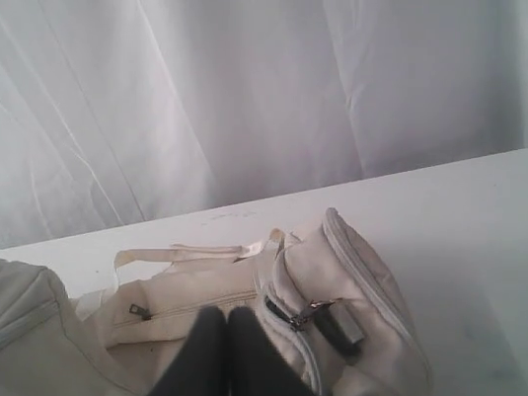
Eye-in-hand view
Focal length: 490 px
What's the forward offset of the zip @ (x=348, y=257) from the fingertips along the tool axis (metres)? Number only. 0.256
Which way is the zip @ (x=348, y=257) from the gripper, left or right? right
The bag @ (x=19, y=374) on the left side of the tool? Yep
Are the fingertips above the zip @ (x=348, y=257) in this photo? Nope
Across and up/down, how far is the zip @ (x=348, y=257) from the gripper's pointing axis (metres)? right 0.108; down 0.095
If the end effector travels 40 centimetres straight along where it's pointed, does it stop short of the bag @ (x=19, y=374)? Nope
